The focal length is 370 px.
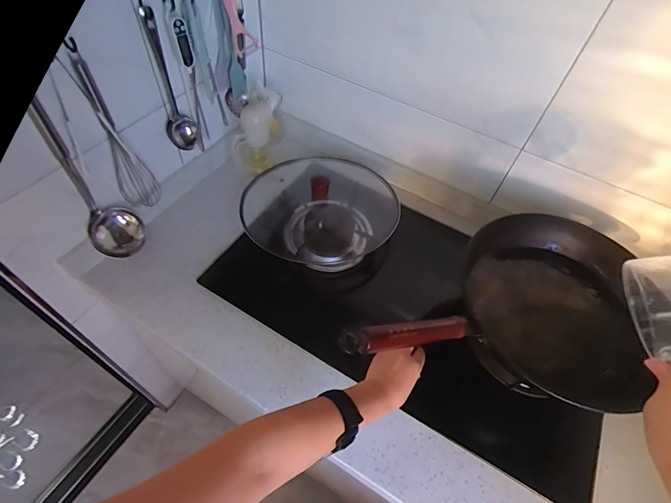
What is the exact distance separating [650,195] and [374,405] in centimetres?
58.4

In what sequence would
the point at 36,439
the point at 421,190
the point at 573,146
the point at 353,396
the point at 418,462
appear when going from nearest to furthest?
1. the point at 353,396
2. the point at 418,462
3. the point at 573,146
4. the point at 421,190
5. the point at 36,439

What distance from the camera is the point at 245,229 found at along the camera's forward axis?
0.749 meters

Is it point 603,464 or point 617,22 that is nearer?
point 617,22

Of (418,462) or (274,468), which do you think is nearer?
(274,468)

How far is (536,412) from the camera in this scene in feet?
2.289

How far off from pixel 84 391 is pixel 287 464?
1.127 m

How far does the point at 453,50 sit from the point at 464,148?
185mm

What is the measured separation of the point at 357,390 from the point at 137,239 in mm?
468

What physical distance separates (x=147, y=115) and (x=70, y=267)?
0.961ft

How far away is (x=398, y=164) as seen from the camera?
0.815 metres

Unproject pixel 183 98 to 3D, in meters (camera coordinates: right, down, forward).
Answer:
(-0.281, -0.284, 0.688)

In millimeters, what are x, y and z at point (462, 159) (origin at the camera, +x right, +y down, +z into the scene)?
(260, -188, 759)

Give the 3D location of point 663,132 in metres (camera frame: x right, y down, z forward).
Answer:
(0.495, -0.181, 0.562)

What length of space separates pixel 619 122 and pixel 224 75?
2.326ft

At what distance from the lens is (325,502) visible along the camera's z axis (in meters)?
1.141

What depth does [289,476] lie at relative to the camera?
377 millimetres

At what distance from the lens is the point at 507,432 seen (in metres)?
0.712

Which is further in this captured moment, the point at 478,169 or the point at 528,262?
the point at 478,169

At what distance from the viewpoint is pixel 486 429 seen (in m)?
0.724

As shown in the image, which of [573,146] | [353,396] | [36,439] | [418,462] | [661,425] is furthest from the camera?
[36,439]

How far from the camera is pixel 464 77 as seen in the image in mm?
650

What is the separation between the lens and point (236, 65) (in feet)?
2.480
